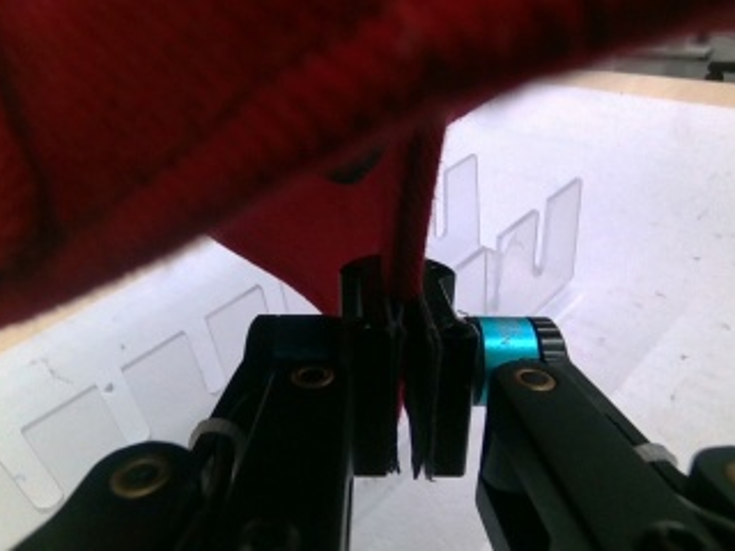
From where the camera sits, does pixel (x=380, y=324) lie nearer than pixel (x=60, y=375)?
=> yes
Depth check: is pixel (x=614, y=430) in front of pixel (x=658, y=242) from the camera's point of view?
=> yes
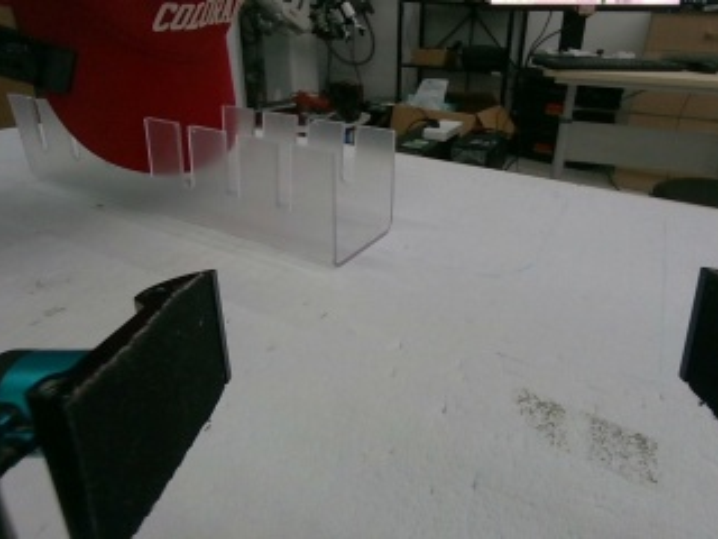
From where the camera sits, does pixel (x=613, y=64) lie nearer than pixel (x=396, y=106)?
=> yes
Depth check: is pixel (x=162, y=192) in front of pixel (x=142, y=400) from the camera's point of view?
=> no
